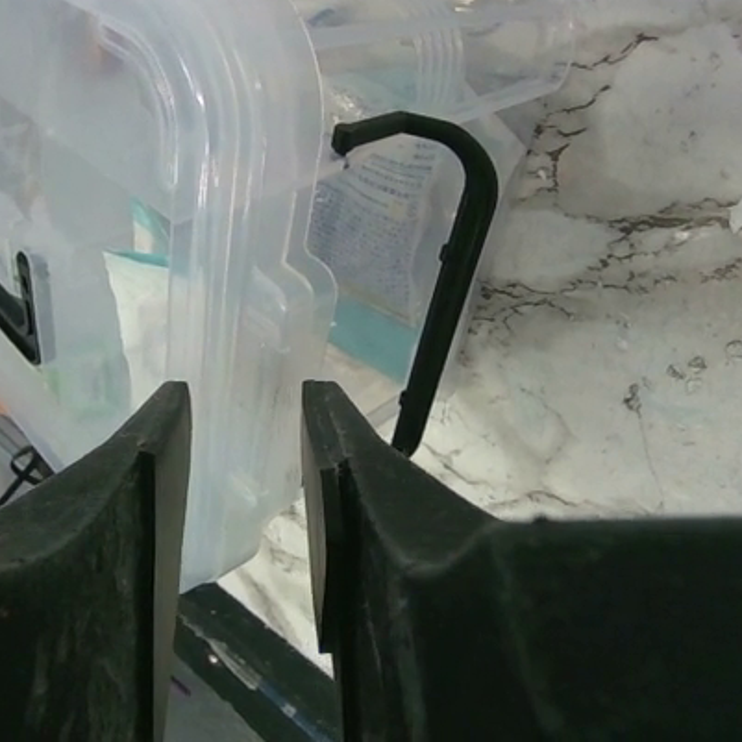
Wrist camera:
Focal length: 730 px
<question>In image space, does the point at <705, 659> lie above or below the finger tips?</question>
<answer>Below.</answer>
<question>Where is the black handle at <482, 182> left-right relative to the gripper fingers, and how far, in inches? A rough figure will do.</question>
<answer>2 inches to the right.</answer>
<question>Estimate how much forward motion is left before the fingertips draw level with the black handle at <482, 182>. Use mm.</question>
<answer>39 millimeters.</answer>
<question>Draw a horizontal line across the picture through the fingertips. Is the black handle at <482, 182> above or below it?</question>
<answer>Above.</answer>
